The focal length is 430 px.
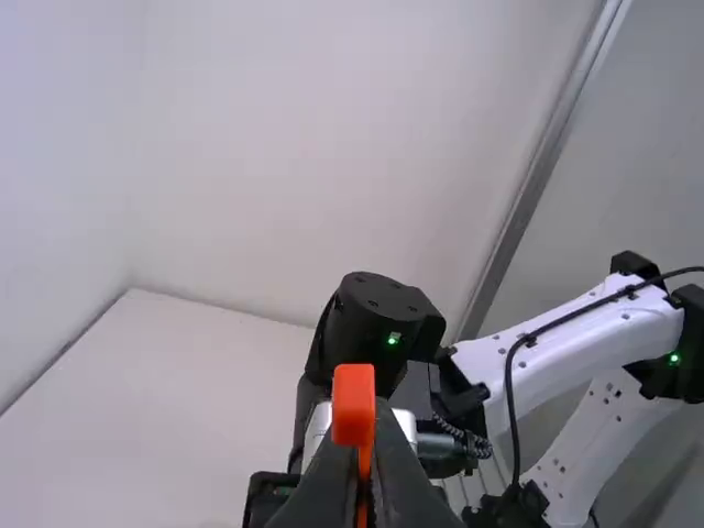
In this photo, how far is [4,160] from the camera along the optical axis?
529 millimetres

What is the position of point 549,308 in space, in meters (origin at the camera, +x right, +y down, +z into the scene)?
(0.457, 0.098, 1.040)

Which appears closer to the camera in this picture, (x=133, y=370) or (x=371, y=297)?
(x=371, y=297)

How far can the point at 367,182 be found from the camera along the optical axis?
2.970 ft

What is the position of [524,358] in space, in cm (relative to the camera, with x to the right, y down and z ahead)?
(12.4, 6.9, 32.7)

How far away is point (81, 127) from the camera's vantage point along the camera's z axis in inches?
26.50

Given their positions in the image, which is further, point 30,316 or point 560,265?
point 560,265

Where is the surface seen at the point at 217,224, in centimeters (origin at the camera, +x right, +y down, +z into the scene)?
(-31.5, -9.4, 93.6)

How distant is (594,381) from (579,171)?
2.008 ft

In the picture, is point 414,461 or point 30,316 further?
point 30,316

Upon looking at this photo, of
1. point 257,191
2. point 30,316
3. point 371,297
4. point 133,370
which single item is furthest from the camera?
point 257,191

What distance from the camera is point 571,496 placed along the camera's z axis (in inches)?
17.72

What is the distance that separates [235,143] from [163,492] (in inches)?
24.72

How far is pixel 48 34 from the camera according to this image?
1.837ft

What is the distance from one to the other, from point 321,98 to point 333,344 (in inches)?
26.92

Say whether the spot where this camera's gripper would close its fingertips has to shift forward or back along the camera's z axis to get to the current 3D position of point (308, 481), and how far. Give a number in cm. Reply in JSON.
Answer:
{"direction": "back", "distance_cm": 3.3}

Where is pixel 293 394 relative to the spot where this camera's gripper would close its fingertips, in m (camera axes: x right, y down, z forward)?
(-0.130, 0.205, 0.720)

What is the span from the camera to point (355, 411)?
2.63 inches

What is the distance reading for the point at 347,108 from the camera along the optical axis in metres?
0.84

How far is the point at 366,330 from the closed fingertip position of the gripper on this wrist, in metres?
0.16

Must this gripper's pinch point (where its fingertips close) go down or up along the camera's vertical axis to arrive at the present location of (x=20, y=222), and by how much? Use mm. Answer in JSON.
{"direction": "up", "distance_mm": 96}

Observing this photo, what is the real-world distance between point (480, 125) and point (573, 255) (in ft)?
1.25

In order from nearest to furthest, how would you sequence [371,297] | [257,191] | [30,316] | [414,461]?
[414,461] → [371,297] → [30,316] → [257,191]

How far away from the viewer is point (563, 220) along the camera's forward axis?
0.95 metres

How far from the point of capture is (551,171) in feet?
2.91

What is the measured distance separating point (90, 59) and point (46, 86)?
11.2 centimetres

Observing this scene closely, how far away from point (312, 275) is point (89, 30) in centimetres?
59.3
